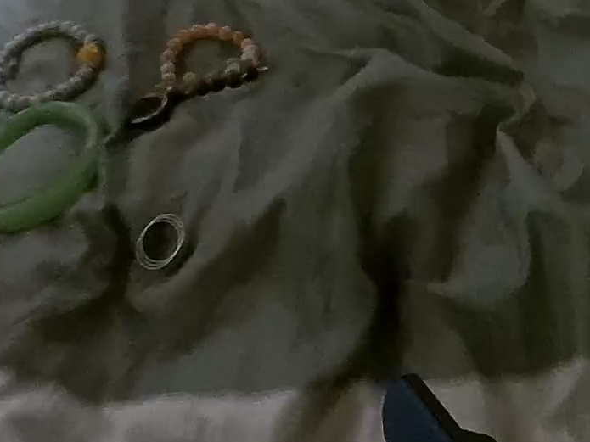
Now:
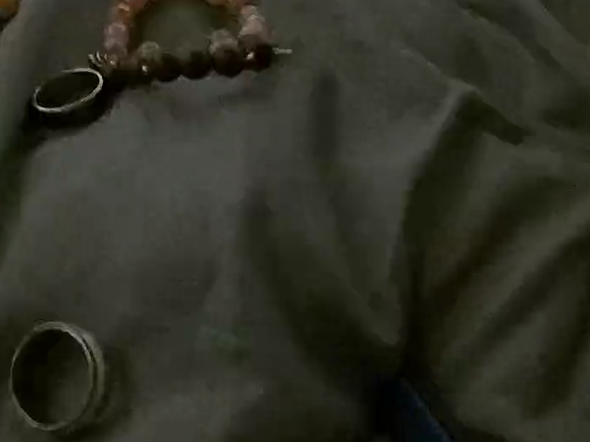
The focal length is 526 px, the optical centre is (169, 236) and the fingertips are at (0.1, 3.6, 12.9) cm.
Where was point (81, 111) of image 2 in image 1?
[156, 118]
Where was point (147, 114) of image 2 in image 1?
[193, 113]
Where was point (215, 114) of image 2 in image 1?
[232, 107]
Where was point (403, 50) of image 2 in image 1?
[342, 49]
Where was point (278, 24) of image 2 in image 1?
[264, 46]
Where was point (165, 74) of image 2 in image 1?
[201, 91]
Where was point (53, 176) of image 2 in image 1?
[146, 153]
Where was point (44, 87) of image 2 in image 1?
[131, 108]
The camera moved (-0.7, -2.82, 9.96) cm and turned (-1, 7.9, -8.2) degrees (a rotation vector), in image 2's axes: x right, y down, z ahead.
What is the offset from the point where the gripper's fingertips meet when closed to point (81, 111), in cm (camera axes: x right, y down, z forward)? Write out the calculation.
Same point in image 1: (156, 118)
Lens distortion: too large to triangulate
Depth by eye ≈ 13.0 cm
Right of the camera = (x - centre x) * depth / focal length = (81 - 169) * 13.0 / 526 = -2.2 cm
Down from the camera = (y - centre y) * depth / focal length = (111 - 236) * 13.0 / 526 = -3.1 cm
From the fingertips = (right, down, depth) - fingertips = (-2.2, -3.1, 13.0) - (0.1, 3.6, 12.9) = (-2.3, -6.7, 0.1) cm
If I closed now, would that point be between the fingertips? no
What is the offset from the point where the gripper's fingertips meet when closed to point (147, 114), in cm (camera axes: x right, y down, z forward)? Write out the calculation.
Same point in image 1: (193, 113)
Lens distortion: too large to triangulate
Depth by eye ≈ 12.7 cm
Right of the camera = (x - centre x) * depth / focal length = (147 - 169) * 12.7 / 526 = -0.5 cm
Down from the camera = (y - centre y) * depth / focal length = (114 - 236) * 12.7 / 526 = -2.9 cm
From the fingertips = (right, down, depth) - fingertips = (-0.5, -2.9, 12.7) - (0.1, 3.6, 12.9) = (-0.6, -6.5, -0.2) cm
If I closed now, would that point be between the fingertips? no
